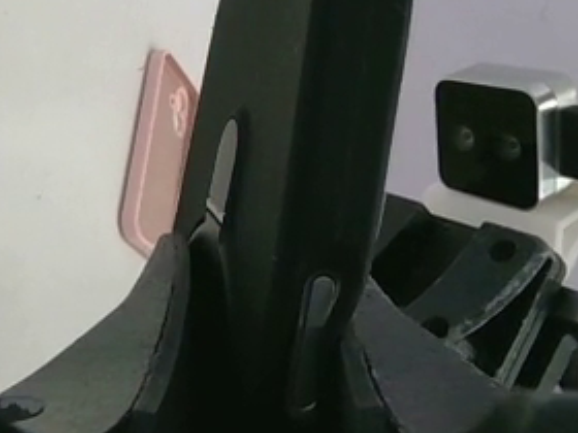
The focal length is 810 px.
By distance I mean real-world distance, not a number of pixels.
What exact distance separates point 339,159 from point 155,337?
0.031 m

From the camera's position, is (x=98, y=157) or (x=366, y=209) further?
(x=98, y=157)

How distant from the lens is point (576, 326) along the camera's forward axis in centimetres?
23.2

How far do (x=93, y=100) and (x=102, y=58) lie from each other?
1.17 inches

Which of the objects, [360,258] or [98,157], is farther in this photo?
[98,157]

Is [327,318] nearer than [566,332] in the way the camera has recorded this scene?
Yes

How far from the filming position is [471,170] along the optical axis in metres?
0.276

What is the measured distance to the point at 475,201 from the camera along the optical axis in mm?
278

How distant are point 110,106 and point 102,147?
30mm

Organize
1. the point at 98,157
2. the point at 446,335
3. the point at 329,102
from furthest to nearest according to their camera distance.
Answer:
the point at 98,157 > the point at 446,335 > the point at 329,102

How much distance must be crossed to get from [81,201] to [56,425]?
42.9 centimetres

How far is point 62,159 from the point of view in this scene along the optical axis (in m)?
0.467

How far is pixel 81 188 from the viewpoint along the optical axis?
48.4cm

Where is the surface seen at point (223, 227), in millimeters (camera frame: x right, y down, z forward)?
(-10, 2, 120)

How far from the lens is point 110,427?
0.219ft

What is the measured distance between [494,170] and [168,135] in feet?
1.183

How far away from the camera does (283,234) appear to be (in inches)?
3.91

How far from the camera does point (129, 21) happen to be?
1.799 feet

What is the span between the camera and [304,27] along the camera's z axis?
0.321ft

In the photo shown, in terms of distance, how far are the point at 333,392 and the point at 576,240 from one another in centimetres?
18.4

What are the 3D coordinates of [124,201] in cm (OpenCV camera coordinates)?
(-10.9, -1.1, 53.5)

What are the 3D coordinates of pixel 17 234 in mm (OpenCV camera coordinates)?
(-142, 9, 424)

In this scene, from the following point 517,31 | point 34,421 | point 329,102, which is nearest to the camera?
point 34,421
